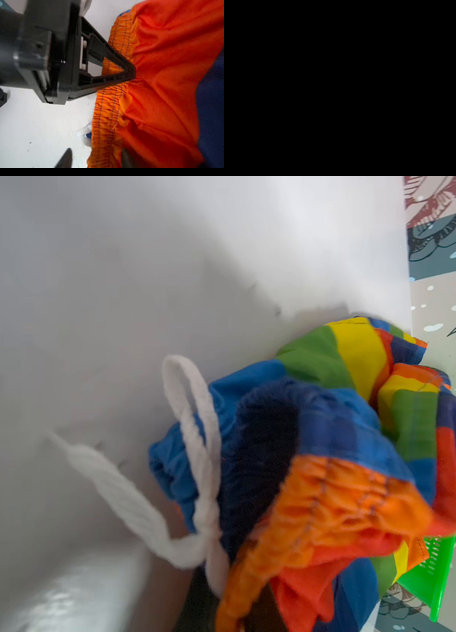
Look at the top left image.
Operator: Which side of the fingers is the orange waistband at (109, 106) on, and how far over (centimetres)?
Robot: 1.5 cm to the right
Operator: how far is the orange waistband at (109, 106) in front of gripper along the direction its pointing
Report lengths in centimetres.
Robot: About 3.6 cm
